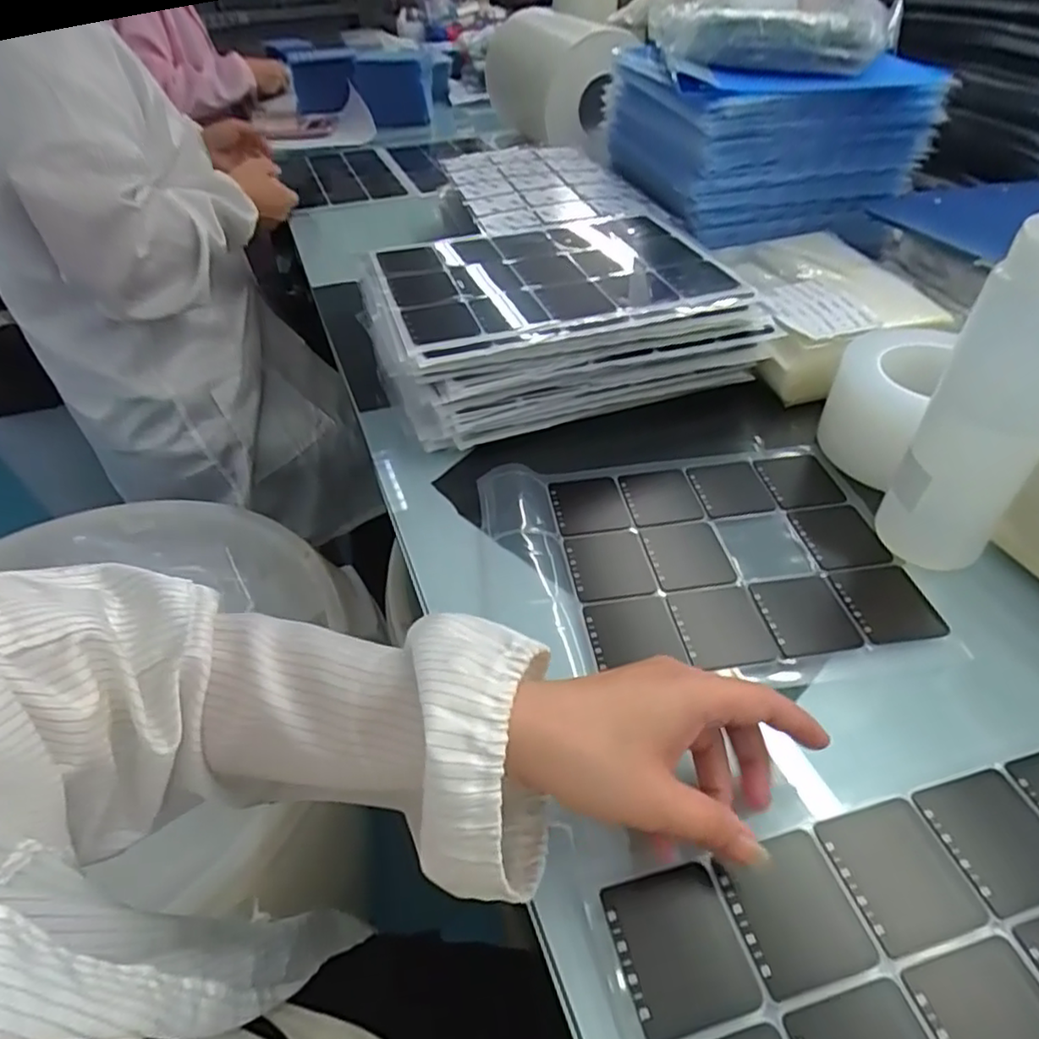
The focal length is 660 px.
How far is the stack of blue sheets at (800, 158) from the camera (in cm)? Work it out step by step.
Endpoints: (606, 131), (932, 147)
Real size ≈ 36.6 cm
Apparent size = √((932 - 606)² + (147 - 131)²) = 326 px
Depth = focal length · real size / apparent size = 660 · 36.6 / 326 = 74.1 cm
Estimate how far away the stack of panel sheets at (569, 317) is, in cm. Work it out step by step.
Endpoints: (383, 377), (752, 290)
Real size ≈ 33.1 cm
Apparent size = √((752 - 383)² + (377 - 290)²) = 379 px
Depth = focal length · real size / apparent size = 660 · 33.1 / 379 = 57.6 cm
